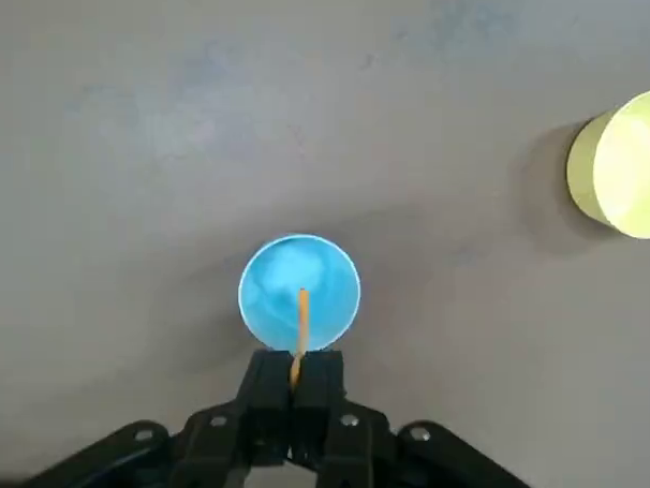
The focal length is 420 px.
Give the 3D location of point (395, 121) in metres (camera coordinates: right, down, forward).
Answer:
(0.056, -0.098, 0.333)

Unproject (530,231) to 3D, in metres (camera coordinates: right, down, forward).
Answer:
(0.183, -0.012, 0.369)

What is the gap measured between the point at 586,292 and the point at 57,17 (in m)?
0.487

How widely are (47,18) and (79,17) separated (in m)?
0.020

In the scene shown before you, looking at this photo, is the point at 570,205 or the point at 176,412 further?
the point at 570,205

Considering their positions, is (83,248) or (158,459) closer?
(158,459)

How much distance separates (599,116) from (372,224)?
0.225 meters

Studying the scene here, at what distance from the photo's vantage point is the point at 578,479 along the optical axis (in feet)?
1.388

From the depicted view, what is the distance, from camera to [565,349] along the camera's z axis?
15.56 inches

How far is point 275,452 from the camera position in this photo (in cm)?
11.4

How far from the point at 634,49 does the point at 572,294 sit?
22.2 centimetres

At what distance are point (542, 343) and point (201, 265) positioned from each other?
0.319m

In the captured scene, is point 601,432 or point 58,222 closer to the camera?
point 58,222

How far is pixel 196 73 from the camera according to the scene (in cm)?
30.2

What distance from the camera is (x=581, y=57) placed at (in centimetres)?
35.2

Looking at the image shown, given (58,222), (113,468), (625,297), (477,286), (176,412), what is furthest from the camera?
(625,297)

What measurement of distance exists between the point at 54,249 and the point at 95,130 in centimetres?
9.3

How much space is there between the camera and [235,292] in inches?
13.07

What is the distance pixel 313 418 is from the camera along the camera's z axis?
112 mm

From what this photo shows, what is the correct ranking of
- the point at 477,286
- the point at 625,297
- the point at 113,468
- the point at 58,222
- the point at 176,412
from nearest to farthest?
1. the point at 113,468
2. the point at 58,222
3. the point at 176,412
4. the point at 477,286
5. the point at 625,297

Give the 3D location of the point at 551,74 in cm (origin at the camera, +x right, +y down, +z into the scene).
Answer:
(19.3, -14.5, 35.0)

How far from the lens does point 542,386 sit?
1.303 feet

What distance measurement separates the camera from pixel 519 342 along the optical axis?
38.5cm
